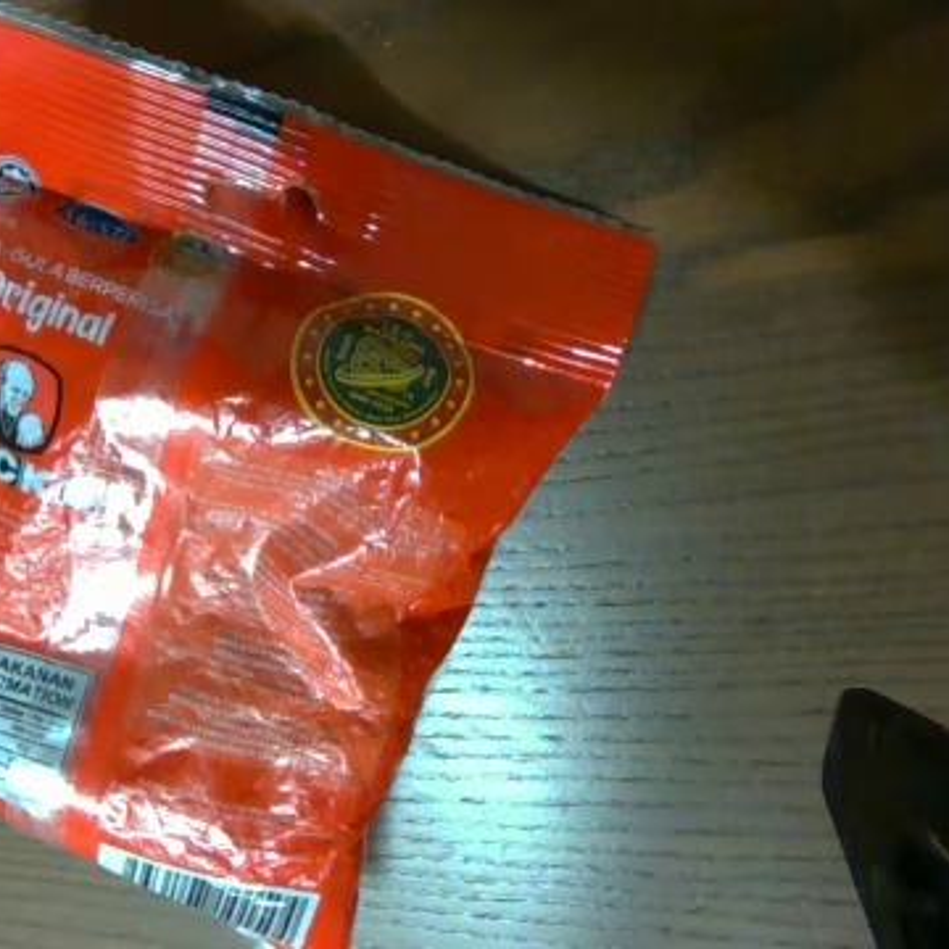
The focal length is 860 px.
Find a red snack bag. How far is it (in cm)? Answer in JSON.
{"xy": [312, 328], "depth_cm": 13.6}
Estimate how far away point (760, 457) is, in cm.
14.7
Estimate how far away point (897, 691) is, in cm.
15.2
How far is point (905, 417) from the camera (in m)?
0.14
